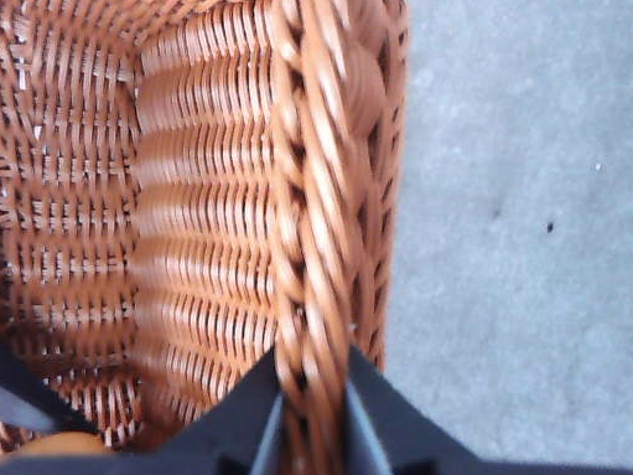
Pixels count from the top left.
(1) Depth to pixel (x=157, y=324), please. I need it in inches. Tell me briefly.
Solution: 9.0 inches or so.
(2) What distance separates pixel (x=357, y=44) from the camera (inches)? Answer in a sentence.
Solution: Pixel (x=357, y=44) sits about 4.3 inches away.
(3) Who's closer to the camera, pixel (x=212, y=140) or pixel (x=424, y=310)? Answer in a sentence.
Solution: Pixel (x=212, y=140) is nearer.
